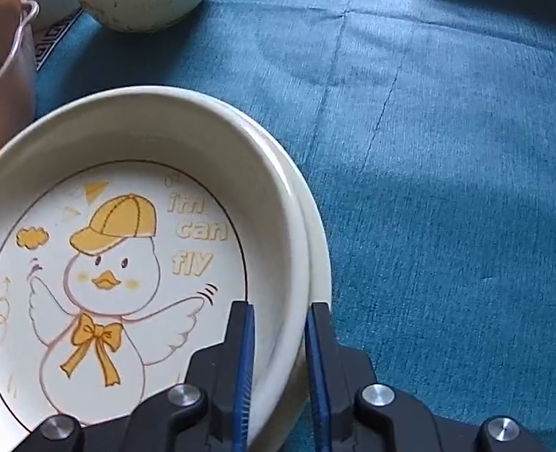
Looking at this photo, is the spot at pixel column 171, row 426 or the spot at pixel column 387, row 287 farther from where the picture was taken? -> the spot at pixel column 387, row 287
Which would the camera see as farther away: the spot at pixel column 547, row 372 or the spot at pixel column 332, row 427? -> the spot at pixel column 547, row 372
Work out which of the spot at pixel column 466, row 125 and the spot at pixel column 414, row 442 is closer to the camera. -> the spot at pixel column 414, row 442
Length of the straight line joining the spot at pixel column 466, row 125 and the spot at pixel column 414, row 442? -> 17.9 cm
At what distance from the camera does the spot at pixel column 189, row 226 appear? -> 16.1 cm
I need the actual distance from the spot at pixel column 547, row 372 to the spot at pixel column 171, row 426, not the on-screen one. -> 15.8 cm
